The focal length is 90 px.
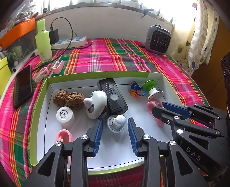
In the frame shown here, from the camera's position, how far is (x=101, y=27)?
38.8 centimetres

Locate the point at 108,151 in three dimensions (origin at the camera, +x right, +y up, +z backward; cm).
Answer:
(-0.9, -7.3, -10.4)

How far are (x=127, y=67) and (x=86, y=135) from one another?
20.0cm

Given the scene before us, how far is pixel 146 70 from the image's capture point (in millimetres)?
232

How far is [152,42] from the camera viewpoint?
11.98 inches

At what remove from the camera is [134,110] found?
147 millimetres

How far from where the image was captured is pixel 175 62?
344 millimetres

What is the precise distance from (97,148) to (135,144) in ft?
0.120

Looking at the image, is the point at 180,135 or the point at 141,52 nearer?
the point at 180,135

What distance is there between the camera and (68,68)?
19.6cm

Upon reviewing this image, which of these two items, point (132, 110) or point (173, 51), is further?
point (173, 51)

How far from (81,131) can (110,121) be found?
0.046m

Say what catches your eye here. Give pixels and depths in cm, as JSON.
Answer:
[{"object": "small grey-and-white round knobbed gadget", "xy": [116, 123], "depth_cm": 10.7}, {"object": "white panda-faced dome", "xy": [95, 104], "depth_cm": 11.6}, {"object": "white capped jar", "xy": [64, 116], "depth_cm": 10.6}]

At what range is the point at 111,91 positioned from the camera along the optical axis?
0.136 m

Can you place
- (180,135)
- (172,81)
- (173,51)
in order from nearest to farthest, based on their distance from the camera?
(180,135) < (172,81) < (173,51)

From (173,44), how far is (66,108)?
0.758m

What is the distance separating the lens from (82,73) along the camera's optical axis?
139 mm

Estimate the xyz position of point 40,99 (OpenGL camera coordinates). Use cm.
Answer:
(-11.6, -0.2, -10.2)
